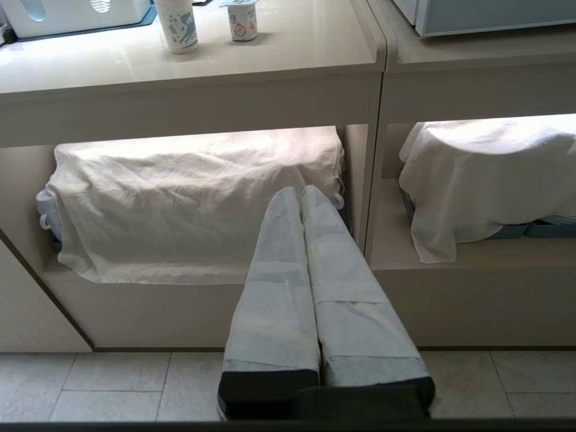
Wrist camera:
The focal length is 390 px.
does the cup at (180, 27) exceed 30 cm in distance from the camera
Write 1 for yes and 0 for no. 1
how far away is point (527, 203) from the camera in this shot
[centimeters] Depth: 89.7 cm.
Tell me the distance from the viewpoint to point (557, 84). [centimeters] Approximately 61.1 cm.
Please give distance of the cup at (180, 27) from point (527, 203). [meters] My estimate is 0.807 m.
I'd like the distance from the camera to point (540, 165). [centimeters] Roughly 84.8 cm from the viewpoint.
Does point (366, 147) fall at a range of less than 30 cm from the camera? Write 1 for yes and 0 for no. 0
